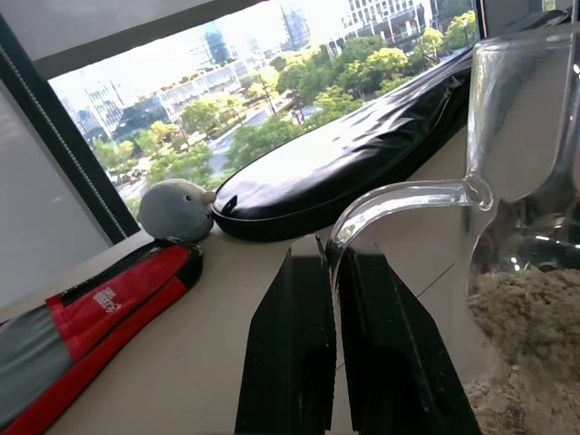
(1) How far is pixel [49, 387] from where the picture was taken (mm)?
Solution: approximately 220 mm
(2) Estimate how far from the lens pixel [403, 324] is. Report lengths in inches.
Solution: approximately 2.5 in
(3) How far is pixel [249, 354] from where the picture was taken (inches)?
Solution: approximately 2.4 in
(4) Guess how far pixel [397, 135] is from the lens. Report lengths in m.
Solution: approximately 0.341 m
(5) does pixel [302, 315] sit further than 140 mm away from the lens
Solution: no
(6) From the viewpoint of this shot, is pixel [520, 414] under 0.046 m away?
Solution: no
